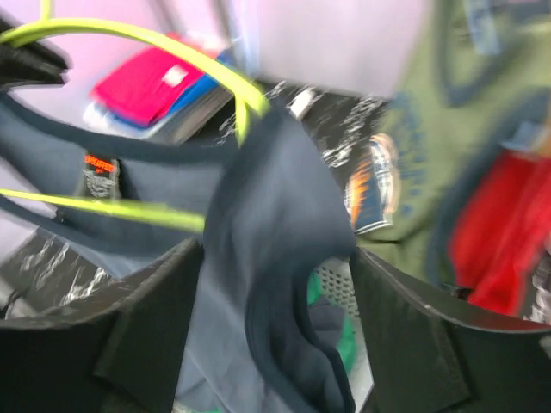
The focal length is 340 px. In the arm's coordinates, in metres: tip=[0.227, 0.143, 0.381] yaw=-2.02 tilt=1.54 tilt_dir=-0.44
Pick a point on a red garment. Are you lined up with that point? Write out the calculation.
Red garment: pixel (504, 224)
Going straight down, the gripper lands at: (340, 397)
Gap right in the image ≈ 0.161 m
Gap up in the image ≈ 0.083 m
Image right, in the arm's axes = (cos(yaw), sin(yaw)) = (cos(-2.02), sin(-2.02)) = (-0.434, -0.901)
Image up, in the arm's axes = (-sin(yaw), cos(yaw)) = (0.901, -0.434)
Move = gap right × image right + gap up × image up = 0.161 × (-0.434, -0.901) + 0.083 × (0.901, -0.434) = (0.005, -0.181) m
New position = tip + move = (0.227, 0.143) + (0.005, -0.181) = (0.232, -0.038) m
Distance to move = √(0.005² + (-0.181)²) = 0.181 m
Lined up (within 0.02 m)? 0.181 ≥ 0.02, so no
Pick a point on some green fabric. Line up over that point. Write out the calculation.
Green fabric: pixel (435, 135)
Going straight down, the gripper lands at: (340, 397)
Gap right in the image ≈ 0.137 m
Gap up in the image ≈ 0.195 m
Image right, in the arm's axes = (cos(yaw), sin(yaw)) = (cos(-2.02), sin(-2.02)) = (-0.434, -0.901)
Image up, in the arm's axes = (-sin(yaw), cos(yaw)) = (0.901, -0.434)
Move = gap right × image right + gap up × image up = 0.137 × (-0.434, -0.901) + 0.195 × (0.901, -0.434) = (0.116, -0.208) m
New position = tip + move = (0.227, 0.143) + (0.116, -0.208) = (0.343, -0.065) m
Distance to move = √(0.116² + (-0.208)²) = 0.238 m
Lined up already (within 0.02 m)? 0.238 ≥ 0.02, so no
